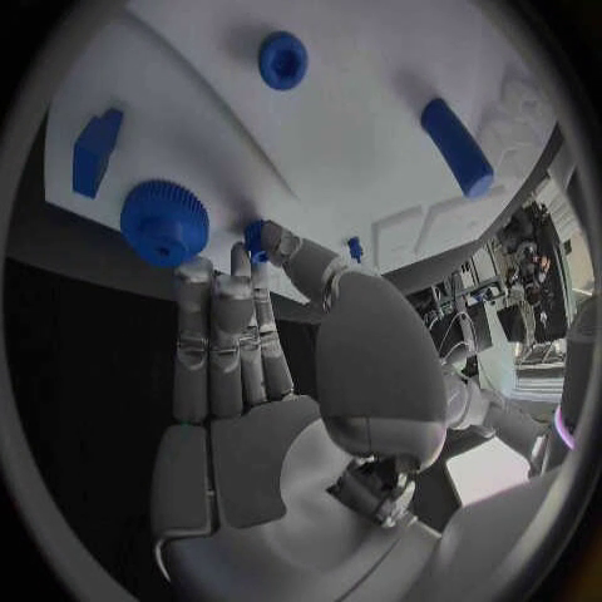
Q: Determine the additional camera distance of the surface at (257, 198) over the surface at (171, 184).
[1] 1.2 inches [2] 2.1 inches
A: 1
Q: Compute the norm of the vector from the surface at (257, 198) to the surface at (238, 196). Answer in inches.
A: 0.5 inches
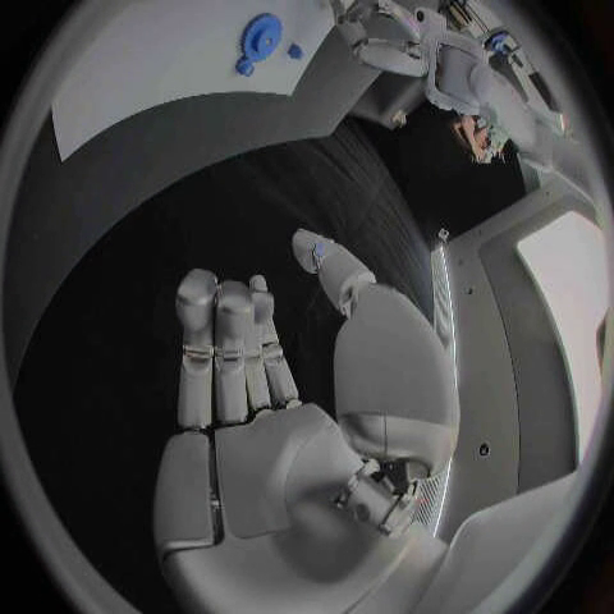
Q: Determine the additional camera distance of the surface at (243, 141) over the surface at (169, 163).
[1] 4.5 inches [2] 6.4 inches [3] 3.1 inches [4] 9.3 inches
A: 1
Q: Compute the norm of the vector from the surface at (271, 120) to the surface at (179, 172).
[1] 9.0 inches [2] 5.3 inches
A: 1
